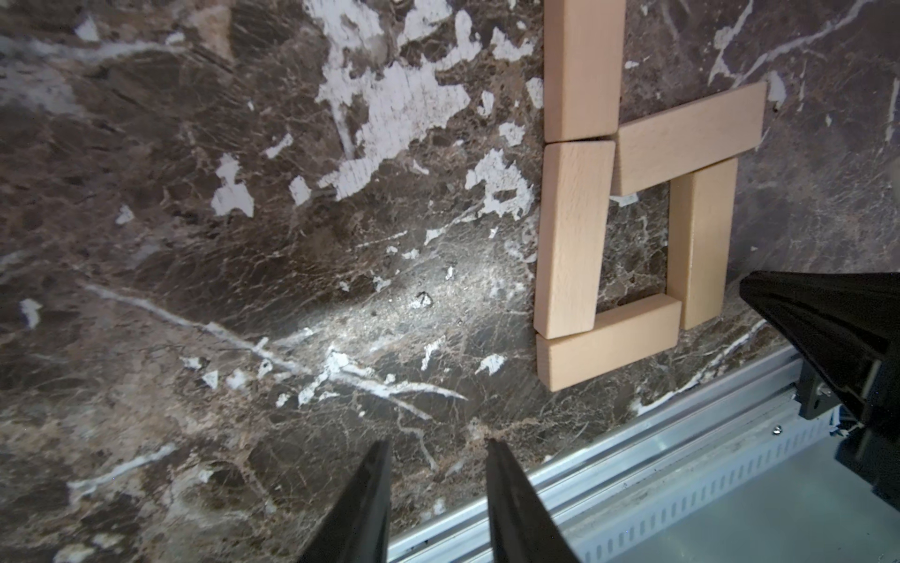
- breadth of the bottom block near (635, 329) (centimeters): 3.3
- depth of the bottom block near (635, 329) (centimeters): 18.4
